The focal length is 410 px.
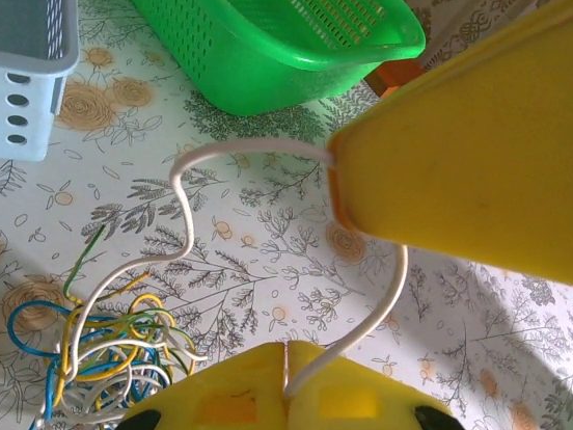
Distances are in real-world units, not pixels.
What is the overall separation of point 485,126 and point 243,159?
28.7cm

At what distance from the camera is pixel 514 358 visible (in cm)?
35.8

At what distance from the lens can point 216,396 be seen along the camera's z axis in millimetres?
72

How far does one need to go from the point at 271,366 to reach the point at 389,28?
16.68 inches

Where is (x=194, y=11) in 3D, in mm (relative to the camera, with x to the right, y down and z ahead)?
(-65, -144, 284)

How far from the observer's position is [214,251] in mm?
265

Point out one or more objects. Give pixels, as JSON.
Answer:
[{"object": "white strand", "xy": [256, 145]}, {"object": "green basket", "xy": [256, 27]}]

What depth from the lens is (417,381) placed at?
0.291 meters

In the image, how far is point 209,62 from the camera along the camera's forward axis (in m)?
0.301

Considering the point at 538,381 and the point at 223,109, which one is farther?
the point at 538,381

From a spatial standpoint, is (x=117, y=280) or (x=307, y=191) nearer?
(x=117, y=280)

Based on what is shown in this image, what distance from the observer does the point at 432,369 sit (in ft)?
0.997

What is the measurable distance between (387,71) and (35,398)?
1.614 ft

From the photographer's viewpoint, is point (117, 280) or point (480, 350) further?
point (480, 350)

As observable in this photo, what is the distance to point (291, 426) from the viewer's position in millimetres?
60

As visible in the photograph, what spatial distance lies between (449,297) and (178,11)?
12.79 inches

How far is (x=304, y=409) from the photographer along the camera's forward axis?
0.064 m

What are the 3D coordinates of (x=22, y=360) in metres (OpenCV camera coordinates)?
(-0.121, 0.067, 0.182)
